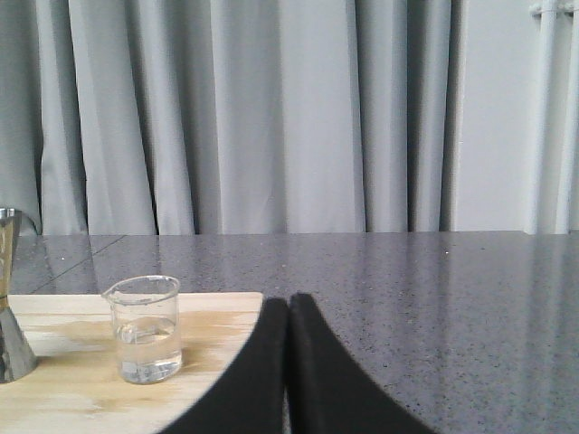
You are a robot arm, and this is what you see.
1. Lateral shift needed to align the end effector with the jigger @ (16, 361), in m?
Probably 0.192 m left.
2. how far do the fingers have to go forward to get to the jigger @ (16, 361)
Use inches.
Approx. 6.3 in.
